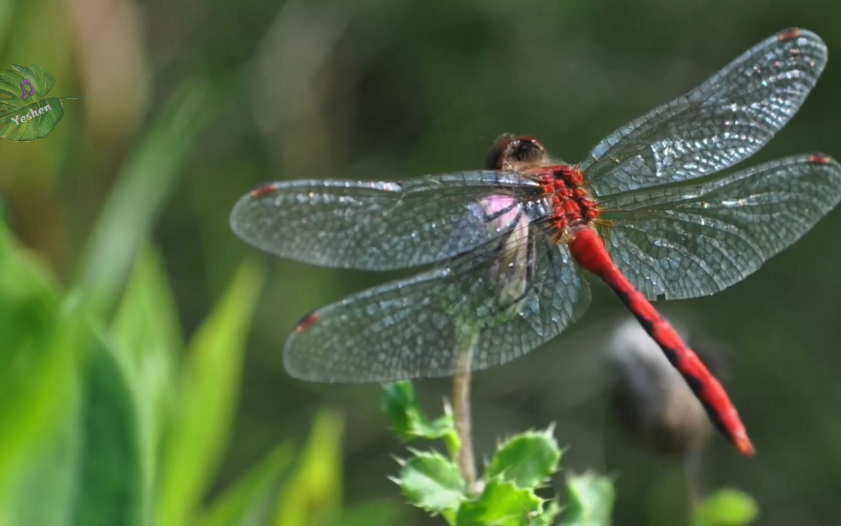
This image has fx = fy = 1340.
[request] I want to know how far the serrated leaf seen at (525, 460) is from the camera.
[reply] 103 mm
[request] What depth would a depth sensor at the camera report for the blurred brown object seen at (658, 393)?
[reply] 142 mm
